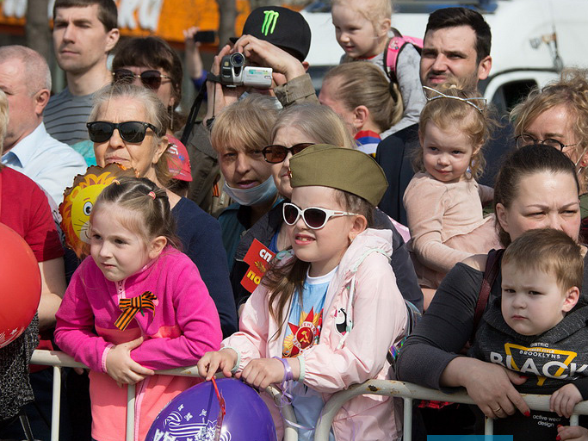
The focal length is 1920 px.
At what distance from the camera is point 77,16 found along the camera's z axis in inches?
459

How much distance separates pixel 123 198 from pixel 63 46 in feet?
15.9

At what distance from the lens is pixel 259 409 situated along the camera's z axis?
6180 millimetres

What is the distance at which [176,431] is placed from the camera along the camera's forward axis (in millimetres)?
6023

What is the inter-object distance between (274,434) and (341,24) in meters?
5.32

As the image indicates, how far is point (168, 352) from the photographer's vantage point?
22.0ft

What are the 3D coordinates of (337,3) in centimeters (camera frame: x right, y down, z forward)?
(26, -127, 1118)

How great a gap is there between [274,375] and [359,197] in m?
0.93

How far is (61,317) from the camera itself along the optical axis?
23.5 ft

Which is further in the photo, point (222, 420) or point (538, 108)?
point (538, 108)

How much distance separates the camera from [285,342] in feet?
22.0

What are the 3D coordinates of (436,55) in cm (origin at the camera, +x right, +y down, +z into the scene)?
(77, -89, 1040)

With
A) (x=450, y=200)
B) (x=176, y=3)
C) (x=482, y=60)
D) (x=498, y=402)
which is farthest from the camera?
(x=176, y=3)

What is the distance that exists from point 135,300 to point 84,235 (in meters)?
0.41

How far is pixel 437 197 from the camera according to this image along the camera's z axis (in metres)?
8.32

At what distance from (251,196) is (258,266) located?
3.45 ft

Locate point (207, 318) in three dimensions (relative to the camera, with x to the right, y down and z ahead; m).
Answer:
(-0.31, 0.35, 6.78)

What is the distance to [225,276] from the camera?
735 cm

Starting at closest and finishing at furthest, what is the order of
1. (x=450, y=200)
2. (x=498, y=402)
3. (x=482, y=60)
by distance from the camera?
1. (x=498, y=402)
2. (x=450, y=200)
3. (x=482, y=60)

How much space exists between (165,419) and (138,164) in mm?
2272

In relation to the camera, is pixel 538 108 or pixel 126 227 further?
pixel 538 108

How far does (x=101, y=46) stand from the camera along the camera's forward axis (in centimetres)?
1171
